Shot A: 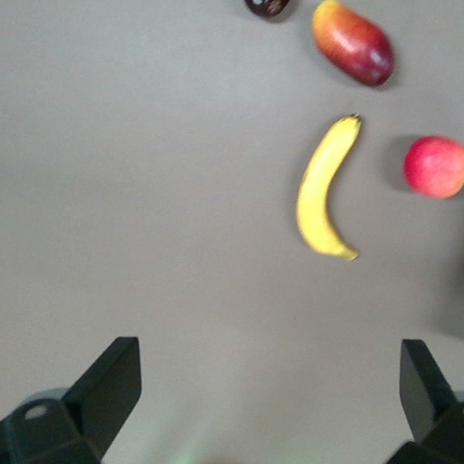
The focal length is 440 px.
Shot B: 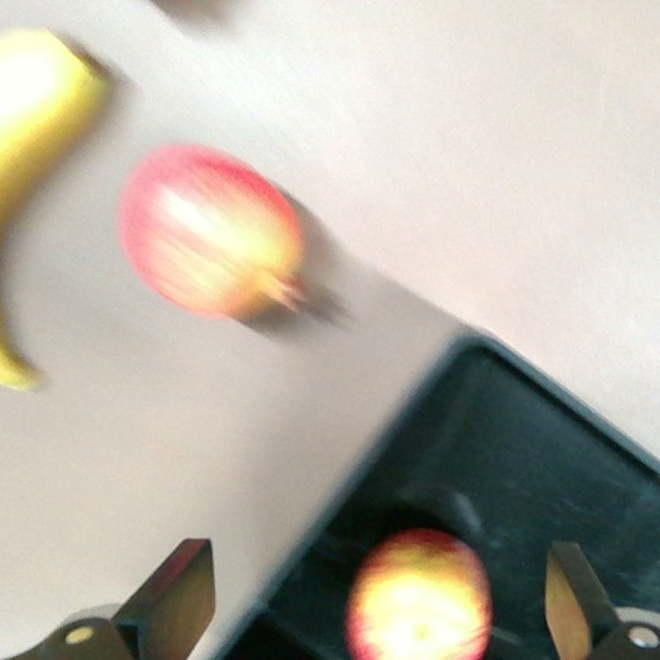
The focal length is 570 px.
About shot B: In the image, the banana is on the left.
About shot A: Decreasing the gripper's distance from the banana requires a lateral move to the right.
